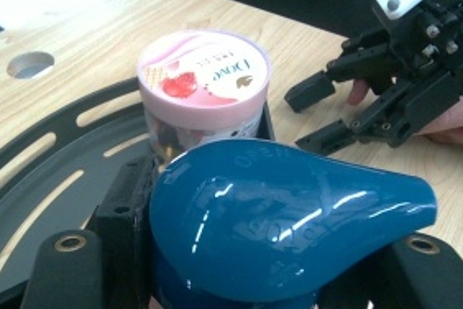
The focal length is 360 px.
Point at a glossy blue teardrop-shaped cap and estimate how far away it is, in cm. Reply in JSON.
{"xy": [270, 214], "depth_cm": 6.8}
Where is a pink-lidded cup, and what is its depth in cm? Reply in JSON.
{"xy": [202, 68], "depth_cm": 25.4}
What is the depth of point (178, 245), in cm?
6.8
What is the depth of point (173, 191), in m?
0.07
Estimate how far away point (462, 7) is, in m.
0.20
